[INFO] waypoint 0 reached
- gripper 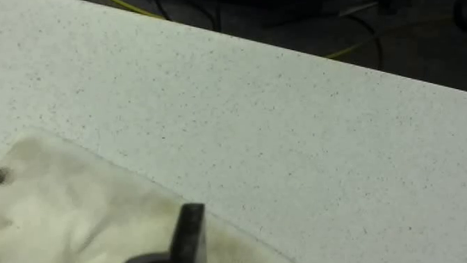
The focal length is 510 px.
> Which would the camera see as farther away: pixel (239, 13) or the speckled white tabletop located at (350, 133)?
pixel (239, 13)
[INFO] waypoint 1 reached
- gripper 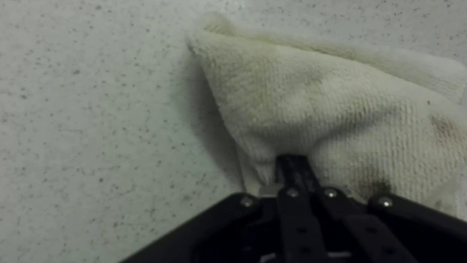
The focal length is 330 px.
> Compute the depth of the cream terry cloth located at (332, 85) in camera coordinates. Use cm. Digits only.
14.9
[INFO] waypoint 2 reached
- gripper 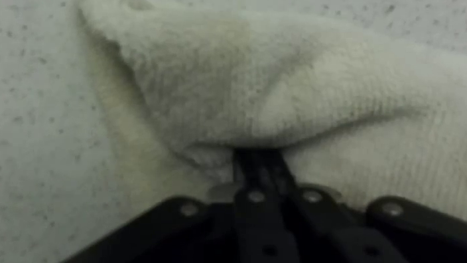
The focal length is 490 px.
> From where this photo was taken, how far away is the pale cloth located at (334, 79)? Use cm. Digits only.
14.7
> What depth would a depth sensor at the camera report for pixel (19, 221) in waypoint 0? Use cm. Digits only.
42.8
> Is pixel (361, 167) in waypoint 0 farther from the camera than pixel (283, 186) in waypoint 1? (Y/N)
Y
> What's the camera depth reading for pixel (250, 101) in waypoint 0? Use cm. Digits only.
46.4
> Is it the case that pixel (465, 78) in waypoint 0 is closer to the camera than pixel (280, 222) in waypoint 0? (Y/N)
N
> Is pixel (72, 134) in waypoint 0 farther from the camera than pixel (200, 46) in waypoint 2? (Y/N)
Y
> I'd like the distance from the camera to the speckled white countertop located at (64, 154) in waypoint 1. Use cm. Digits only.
16.7
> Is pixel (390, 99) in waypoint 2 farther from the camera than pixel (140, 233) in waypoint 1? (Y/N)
N
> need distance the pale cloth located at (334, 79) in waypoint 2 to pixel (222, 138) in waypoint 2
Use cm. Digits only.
3.7
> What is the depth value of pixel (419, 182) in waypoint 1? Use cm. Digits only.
15.1
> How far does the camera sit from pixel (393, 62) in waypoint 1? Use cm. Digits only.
16.9
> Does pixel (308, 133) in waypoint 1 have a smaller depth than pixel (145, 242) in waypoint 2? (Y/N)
N
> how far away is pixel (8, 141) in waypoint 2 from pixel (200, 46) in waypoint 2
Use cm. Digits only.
7.2
